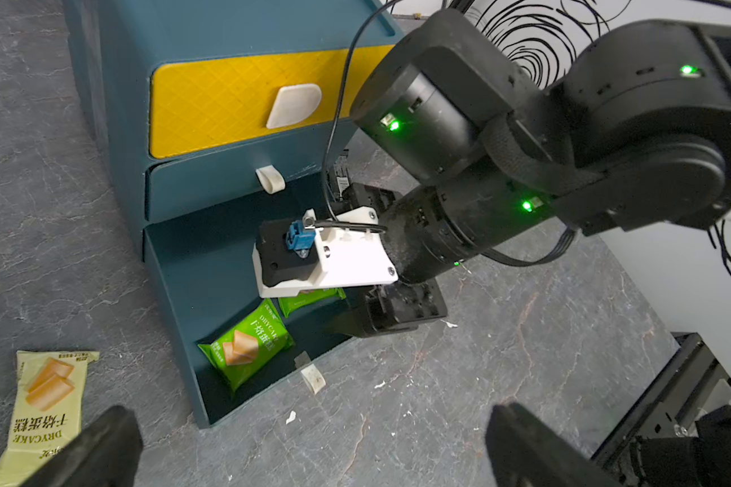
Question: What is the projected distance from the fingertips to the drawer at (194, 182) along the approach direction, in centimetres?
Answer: Around 18.5 centimetres.

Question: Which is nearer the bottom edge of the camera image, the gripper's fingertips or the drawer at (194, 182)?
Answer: The gripper's fingertips.

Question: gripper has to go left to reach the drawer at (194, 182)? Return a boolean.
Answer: True

